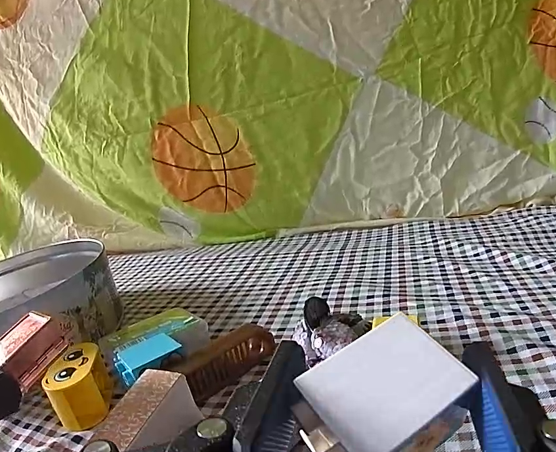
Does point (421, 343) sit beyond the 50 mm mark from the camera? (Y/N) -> Y.
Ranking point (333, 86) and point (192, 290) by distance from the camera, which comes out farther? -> point (333, 86)
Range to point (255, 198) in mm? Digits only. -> 570
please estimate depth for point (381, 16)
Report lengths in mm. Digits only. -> 482
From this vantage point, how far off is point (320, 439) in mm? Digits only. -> 89
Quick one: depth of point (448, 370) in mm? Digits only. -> 91
